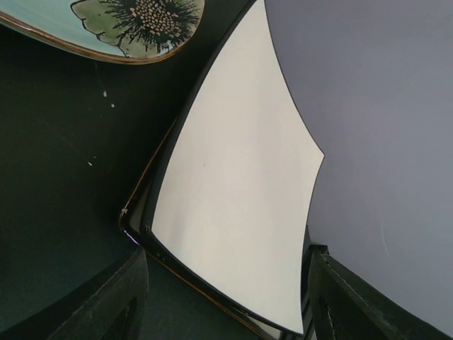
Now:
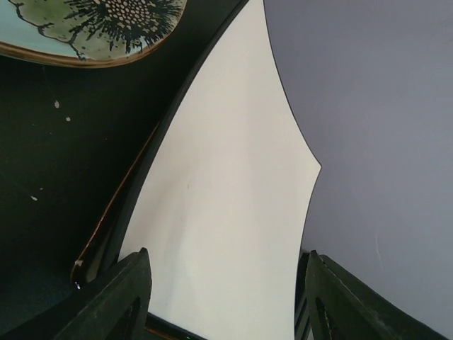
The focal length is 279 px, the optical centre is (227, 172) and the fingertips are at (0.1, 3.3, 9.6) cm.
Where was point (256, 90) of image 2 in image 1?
[262, 85]
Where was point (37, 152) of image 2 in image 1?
[91, 129]
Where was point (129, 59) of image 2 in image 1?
[159, 58]
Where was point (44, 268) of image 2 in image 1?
[97, 216]
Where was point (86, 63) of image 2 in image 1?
[130, 60]
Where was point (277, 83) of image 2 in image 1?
[280, 81]
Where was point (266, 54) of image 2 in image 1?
[270, 56]
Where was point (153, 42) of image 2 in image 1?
[177, 45]
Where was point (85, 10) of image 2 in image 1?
[126, 22]
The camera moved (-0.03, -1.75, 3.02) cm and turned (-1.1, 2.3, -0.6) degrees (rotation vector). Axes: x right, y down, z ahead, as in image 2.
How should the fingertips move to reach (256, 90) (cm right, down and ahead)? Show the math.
In image 1: (262, 85)
Lens distortion: small
With the camera's turn undone = (262, 85) rotated by (1.1, -2.3, 0.6) degrees = (252, 80)
Disparity in y = 80 - 90 = -10 px
Pixels from centre = 80 - 172 = -92 px
Depth = (focal length × move down - pixels from centre × move ahead) / disparity = (279 × (-1.75) - (-92) × 3.02) / (-10) = (-488.25 - (-277.84)) / (-10) = -210.41 / (-10) = 21.0 cm
Right of the camera = (x - centre x) × depth / focal length = (256 - 227) × 21.0 / 279 = 2.2 cm
Down from the camera = (y - centre y) × depth / focal length = (90 - 172) × 21.0 / 279 = -6.2 cm
Offset = (right, down, depth) - fingertips = (2.2, -6.2, 21.0) - (0.1, 3.3, 9.6) = (2.1, -9.5, 11.4) cm
If I closed now, would that point be between the fingertips? no
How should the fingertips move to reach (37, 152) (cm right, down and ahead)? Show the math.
In image 1: (91, 129)
Lens distortion: small
With the camera's turn undone = (91, 129) rotated by (1.1, -2.3, 0.6) degrees = (77, 121)
Disparity in x = 77 - 37 = 40 px
Pixels from centre = 77 - 227 = -150 px
Depth = (focal length × move right - pixels from centre × move ahead) / disparity = (279 × (-0.03) - (-150) × 3.02) / 40 = (-8.37 - (-453)) / 40 = 444.63 / 40 = 11.1 cm
Right of the camera = (x - centre x) × depth / focal length = (37 - 227) × 11.1 / 279 = -7.6 cm
Down from the camera = (y - centre y) × depth / focal length = (152 - 172) × 11.1 / 279 = -0.8 cm
Offset = (right, down, depth) - fingertips = (-7.6, -0.8, 11.1) - (0.1, 3.3, 9.6) = (-7.7, -4.1, 1.5) cm
If I closed now, would that point be between the fingertips? no
